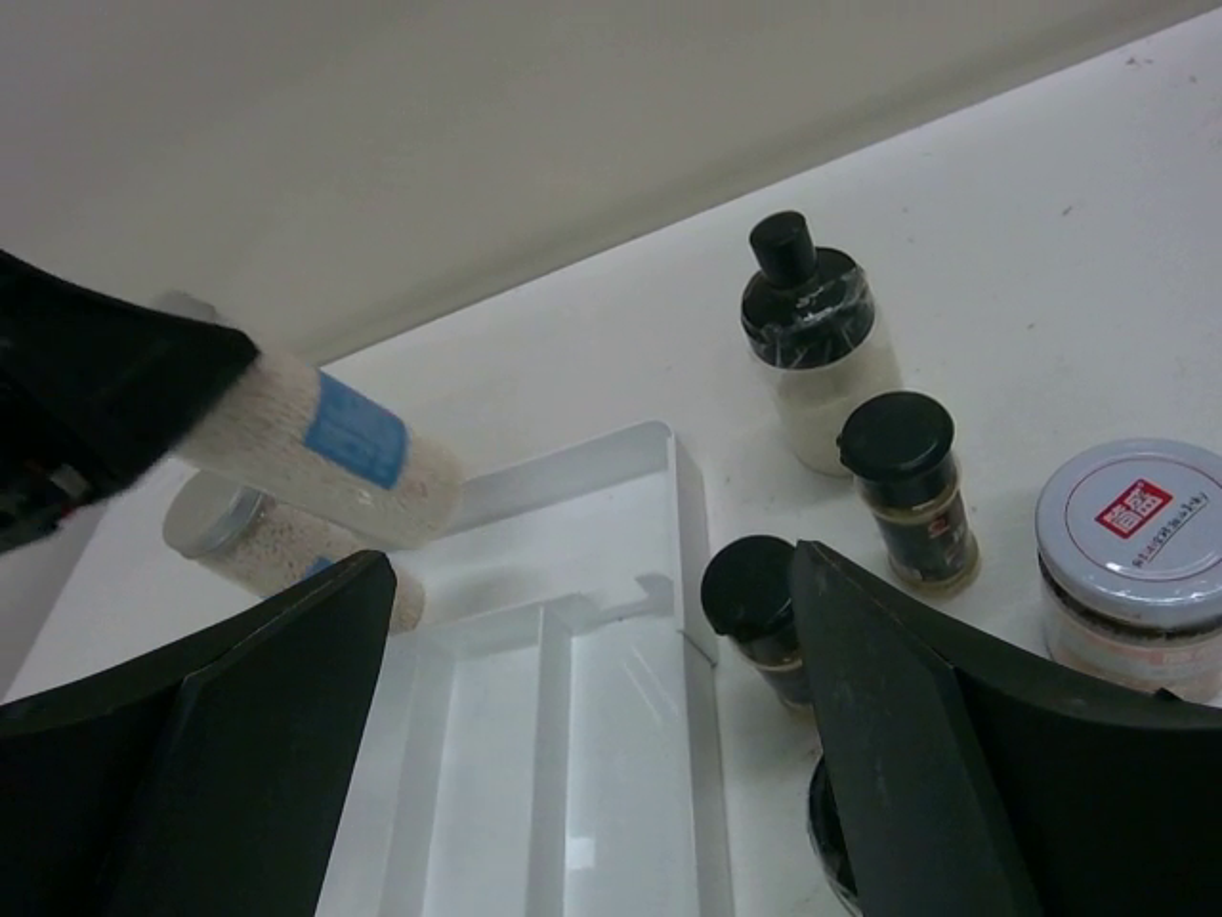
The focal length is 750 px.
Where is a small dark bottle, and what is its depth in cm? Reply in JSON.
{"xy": [898, 438], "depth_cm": 27.4}
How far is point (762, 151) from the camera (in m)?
0.590
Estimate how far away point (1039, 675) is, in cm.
8.0
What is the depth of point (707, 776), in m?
0.327
